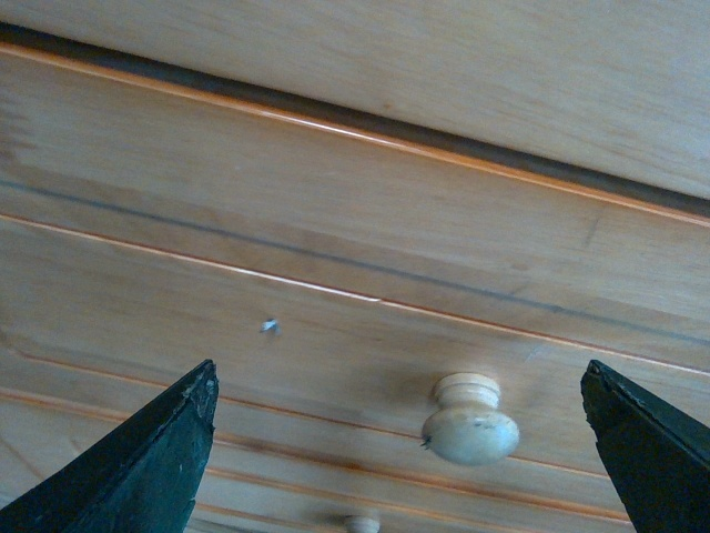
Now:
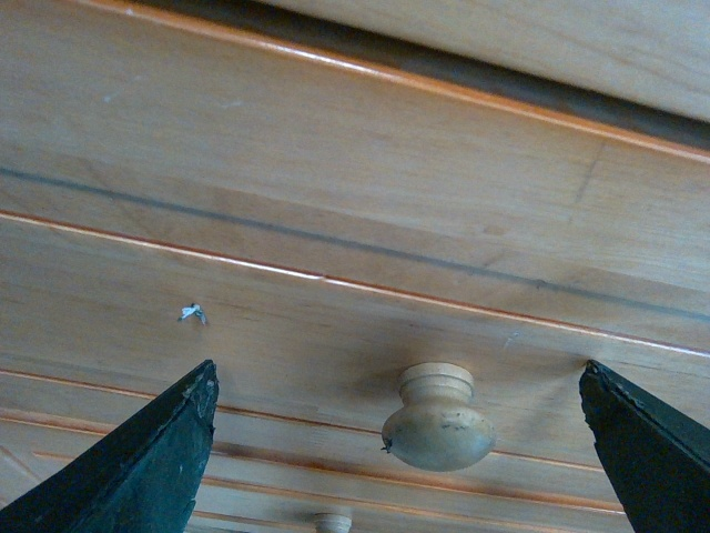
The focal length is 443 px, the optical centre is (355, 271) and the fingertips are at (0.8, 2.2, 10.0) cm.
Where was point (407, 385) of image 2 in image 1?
[443, 392]
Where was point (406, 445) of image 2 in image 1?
[444, 441]
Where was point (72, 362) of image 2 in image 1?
[158, 365]
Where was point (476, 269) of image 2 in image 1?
[505, 296]
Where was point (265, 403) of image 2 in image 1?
[316, 406]
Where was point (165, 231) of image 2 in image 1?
[259, 261]
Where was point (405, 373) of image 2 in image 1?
[441, 382]
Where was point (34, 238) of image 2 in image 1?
[154, 264]
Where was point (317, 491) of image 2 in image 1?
[351, 493]
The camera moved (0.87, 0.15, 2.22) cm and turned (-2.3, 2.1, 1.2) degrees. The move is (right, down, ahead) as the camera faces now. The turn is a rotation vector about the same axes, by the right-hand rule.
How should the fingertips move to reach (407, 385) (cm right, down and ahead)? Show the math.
In image 1: (443, 392)
Lens distortion: small
Corrected for the turn = (443, 392) rotated by (2.3, -2.1, -1.2) degrees = (428, 371)
Parallax in x = 428 - 407 = 21 px
Pixels from centre = 428 - 355 = 73 px
Depth = (focal length * move right - pixels from centre * move ahead) / parallax = (443 * 0.87 - 73 * 2.22) / 21 = (385.41 - 162.06) / 21 = 223.35 / 21 = 10.6 cm
Right of the camera = (x - centre x) * depth / focal length = (407 - 355) * 10.6 / 443 = 1.2 cm
Down from the camera = (y - centre y) * depth / focal length = (385 - 271) * 10.6 / 443 = 2.7 cm
From the fingertips = (right, down, depth) - fingertips = (1.2, 2.7, 10.6) - (0.8, 2.2, 10.0) = (0.4, 0.5, 0.6) cm
Is that point where the fingertips would close? yes
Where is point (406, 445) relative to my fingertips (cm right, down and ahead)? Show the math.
In image 1: (444, 441)
Lens distortion: small
Corrected for the turn = (444, 441) rotated by (2.3, -2.1, -1.2) degrees = (429, 418)
Parallax in y = 418 - 445 = -27 px
Pixels from centre = 418 - 271 = 147 px
Depth = (focal length * move down - pixels from centre * move ahead) / parallax = (443 * 0.15 - 147 * 2.22) / (-27) = (66.45 - 326.34) / (-27) = -259.89 / (-27) = 9.6 cm
Right of the camera = (x - centre x) * depth / focal length = (406 - 355) * 9.6 / 443 = 1.1 cm
Down from the camera = (y - centre y) * depth / focal length = (445 - 271) * 9.6 / 443 = 3.8 cm
From the fingertips = (right, down, depth) - fingertips = (1.1, 3.8, 9.6) - (0.8, 2.2, 10.0) = (0.3, 1.6, -0.4) cm
Is that point where the fingertips would close? maybe
